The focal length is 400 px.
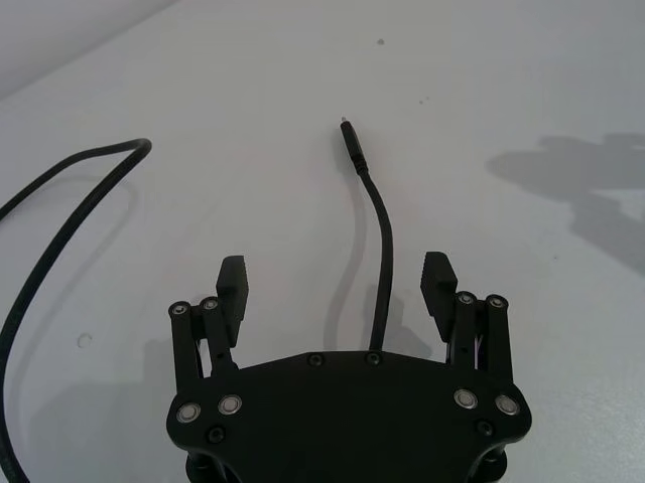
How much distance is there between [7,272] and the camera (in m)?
0.21

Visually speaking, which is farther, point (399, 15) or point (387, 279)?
point (399, 15)

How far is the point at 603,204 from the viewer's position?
0.627 ft

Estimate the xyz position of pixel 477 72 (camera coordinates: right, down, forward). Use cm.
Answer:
(9.4, -9.9, 24.1)

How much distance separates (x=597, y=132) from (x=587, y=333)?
0.387 feet

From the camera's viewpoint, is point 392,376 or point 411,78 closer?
point 392,376

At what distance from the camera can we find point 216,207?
0.682ft

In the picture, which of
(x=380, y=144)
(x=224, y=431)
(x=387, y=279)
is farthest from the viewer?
(x=380, y=144)

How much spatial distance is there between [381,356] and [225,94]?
202 millimetres

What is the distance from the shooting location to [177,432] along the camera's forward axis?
88 mm

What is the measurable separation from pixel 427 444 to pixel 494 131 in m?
0.18

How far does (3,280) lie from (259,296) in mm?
143

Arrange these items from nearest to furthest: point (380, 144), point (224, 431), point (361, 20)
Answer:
point (224, 431), point (380, 144), point (361, 20)

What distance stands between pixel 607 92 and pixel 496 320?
185 millimetres

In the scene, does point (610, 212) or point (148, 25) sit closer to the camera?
point (610, 212)

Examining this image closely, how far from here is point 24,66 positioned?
31.8 cm

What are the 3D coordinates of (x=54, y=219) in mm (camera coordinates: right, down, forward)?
(-154, -9, 224)

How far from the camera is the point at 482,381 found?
0.326 feet

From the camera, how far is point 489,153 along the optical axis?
209 mm

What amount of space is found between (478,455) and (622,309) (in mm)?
126

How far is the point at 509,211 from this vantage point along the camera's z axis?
7.51 inches

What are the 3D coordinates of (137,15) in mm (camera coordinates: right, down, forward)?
(-157, -185, 330)

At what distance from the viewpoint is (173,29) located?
0.29m
